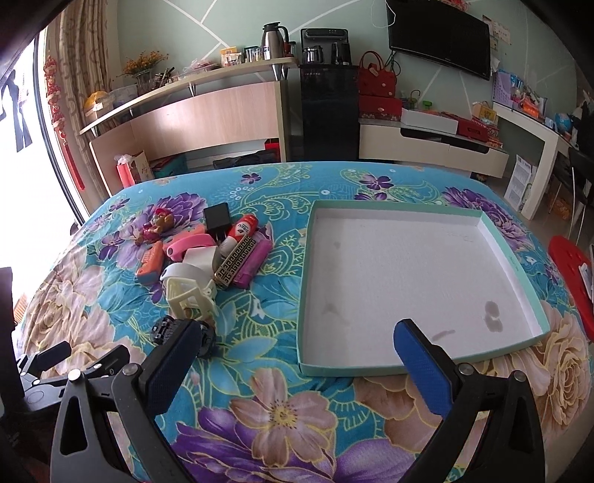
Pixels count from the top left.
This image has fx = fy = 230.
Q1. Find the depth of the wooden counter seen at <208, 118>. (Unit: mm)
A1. Approximately 1242 mm.

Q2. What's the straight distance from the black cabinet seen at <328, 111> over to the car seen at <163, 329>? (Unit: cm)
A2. Approximately 128.8 cm.

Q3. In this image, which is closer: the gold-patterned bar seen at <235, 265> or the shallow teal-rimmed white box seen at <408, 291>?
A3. The shallow teal-rimmed white box.

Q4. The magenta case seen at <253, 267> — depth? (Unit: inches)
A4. Approximately 10.4 in.

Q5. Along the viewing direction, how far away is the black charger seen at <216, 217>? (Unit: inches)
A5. Approximately 12.5 in.

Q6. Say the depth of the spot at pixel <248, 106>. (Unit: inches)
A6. Approximately 47.2 in.

